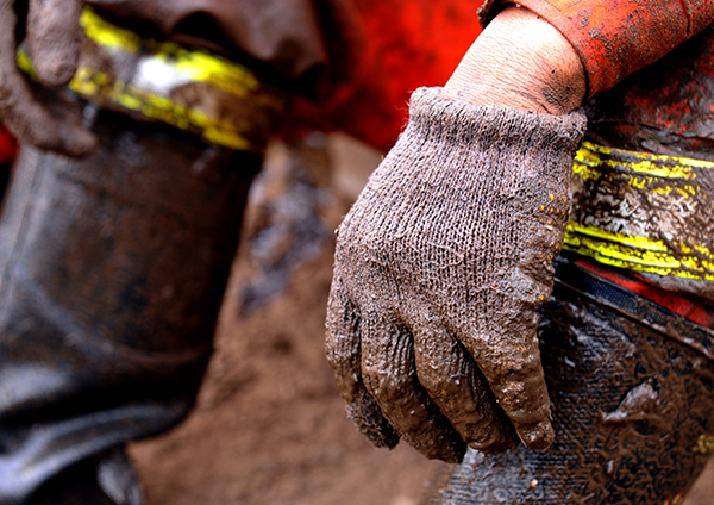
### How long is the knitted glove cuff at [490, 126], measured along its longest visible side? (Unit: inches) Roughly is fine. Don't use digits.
Three inches.

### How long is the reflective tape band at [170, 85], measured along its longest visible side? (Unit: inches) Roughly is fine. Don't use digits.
Seven inches.

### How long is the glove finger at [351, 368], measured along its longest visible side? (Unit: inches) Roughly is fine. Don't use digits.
Three inches.

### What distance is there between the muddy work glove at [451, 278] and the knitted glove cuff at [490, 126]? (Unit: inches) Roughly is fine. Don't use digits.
Three inches.

